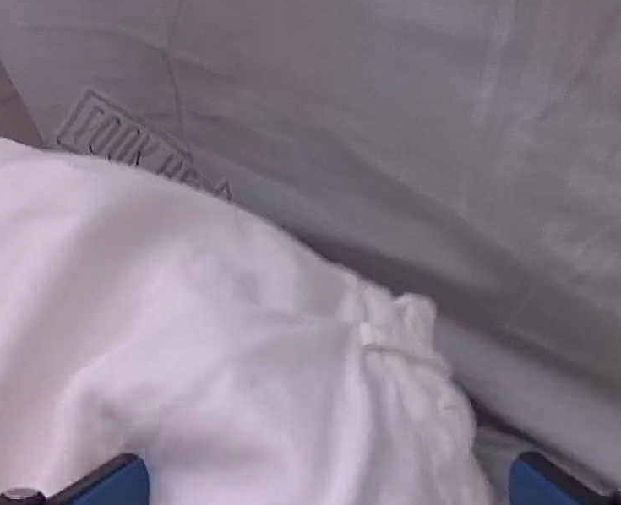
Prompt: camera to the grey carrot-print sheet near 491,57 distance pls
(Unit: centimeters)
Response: ~19 centimeters

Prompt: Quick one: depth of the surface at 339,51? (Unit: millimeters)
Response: ~222 millimeters

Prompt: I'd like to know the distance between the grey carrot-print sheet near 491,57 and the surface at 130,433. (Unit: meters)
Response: ~0.15 meters

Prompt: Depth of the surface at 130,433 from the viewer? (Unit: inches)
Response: ~5 inches

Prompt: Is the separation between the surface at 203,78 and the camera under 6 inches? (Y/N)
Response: N

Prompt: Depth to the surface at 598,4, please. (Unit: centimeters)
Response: ~15 centimeters

